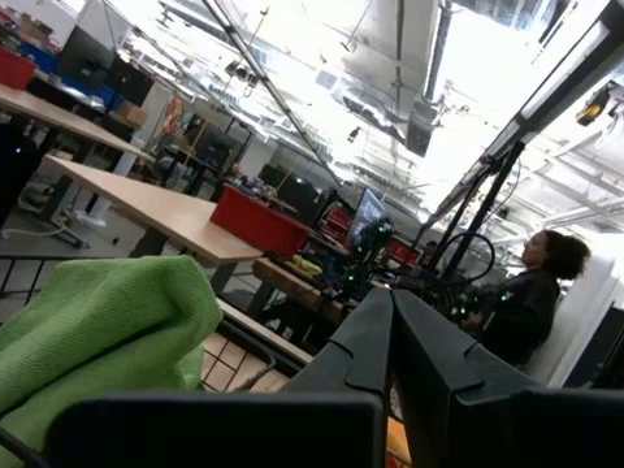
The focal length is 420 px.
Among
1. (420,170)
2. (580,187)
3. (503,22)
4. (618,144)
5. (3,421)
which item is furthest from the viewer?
(420,170)

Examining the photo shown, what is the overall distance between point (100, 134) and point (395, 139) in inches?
138.07

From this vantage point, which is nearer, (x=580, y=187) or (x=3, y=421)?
(x=3, y=421)

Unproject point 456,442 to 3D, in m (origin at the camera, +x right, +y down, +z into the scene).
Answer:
(0.021, 0.030, 0.058)

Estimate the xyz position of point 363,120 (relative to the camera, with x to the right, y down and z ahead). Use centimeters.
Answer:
(68.6, -150.0, 552.4)

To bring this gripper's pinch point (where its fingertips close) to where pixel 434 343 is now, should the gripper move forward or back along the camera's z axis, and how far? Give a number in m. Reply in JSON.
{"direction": "back", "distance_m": 0.035}

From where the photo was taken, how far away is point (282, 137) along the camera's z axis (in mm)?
5675

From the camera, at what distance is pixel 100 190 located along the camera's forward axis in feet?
5.197

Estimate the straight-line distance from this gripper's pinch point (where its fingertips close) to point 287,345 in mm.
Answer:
829

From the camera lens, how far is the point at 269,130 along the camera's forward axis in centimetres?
568.7

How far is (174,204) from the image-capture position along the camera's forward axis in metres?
2.098

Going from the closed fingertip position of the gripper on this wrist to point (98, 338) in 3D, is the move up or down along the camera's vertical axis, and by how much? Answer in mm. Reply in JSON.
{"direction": "down", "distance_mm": 49}

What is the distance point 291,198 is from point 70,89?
252.5 centimetres

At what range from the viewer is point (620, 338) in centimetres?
67.2

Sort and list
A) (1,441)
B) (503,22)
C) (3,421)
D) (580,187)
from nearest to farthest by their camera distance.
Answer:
(1,441)
(3,421)
(503,22)
(580,187)

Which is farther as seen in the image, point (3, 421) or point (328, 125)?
point (328, 125)

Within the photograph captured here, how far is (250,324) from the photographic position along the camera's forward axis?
35.56 inches

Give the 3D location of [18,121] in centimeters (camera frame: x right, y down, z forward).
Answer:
(-198.2, -76.5, 307.0)

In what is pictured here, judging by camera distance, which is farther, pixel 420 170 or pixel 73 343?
pixel 420 170

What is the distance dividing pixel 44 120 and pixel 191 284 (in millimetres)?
2805

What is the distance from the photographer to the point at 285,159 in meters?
5.706

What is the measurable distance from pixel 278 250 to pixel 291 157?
3.671 meters

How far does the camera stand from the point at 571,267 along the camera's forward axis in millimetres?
2193

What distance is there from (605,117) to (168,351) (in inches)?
164.35

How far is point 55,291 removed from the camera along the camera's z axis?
344mm

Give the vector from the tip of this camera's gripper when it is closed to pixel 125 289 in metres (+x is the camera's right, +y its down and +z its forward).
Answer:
(-0.146, 0.017, 0.188)

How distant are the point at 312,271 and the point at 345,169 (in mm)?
3572
